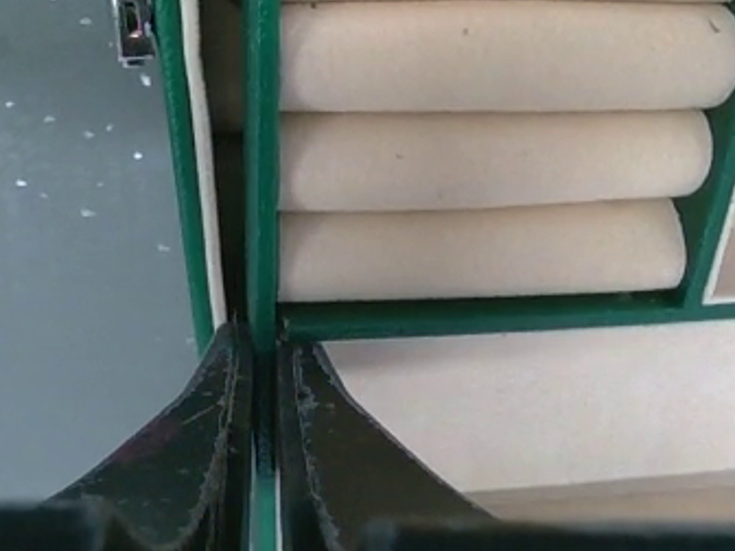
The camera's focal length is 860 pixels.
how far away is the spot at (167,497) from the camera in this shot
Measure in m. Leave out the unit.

0.078

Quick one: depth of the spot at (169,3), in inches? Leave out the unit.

4.6

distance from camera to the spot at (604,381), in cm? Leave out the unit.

16.7

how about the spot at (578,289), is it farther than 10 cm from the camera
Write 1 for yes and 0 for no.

1

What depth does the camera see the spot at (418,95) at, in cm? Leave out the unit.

10.9

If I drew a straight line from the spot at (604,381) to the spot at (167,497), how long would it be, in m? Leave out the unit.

0.109

